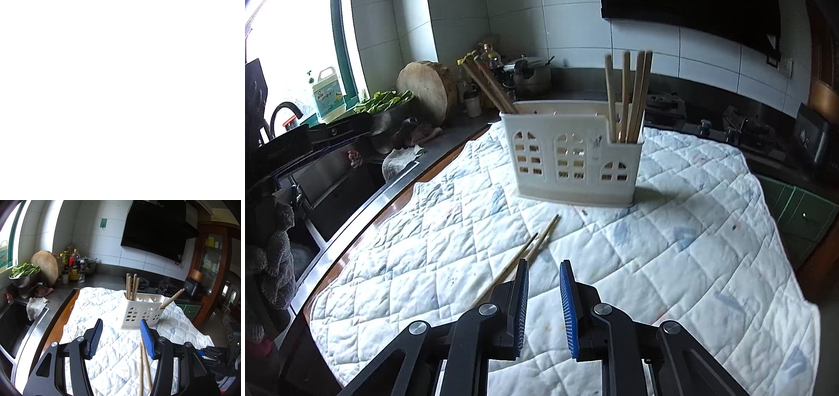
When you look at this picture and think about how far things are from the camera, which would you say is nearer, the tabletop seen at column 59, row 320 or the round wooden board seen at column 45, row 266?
tabletop
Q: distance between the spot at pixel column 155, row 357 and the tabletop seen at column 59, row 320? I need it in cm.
41.9
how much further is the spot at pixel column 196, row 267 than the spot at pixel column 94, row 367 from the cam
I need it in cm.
87.9
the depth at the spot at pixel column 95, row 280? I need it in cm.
87.7
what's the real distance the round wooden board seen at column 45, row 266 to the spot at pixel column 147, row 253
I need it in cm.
113.0
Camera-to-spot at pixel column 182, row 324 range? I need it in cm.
45.3
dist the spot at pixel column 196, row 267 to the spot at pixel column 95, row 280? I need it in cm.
152.6
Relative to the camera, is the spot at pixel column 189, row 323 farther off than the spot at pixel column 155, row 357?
Yes
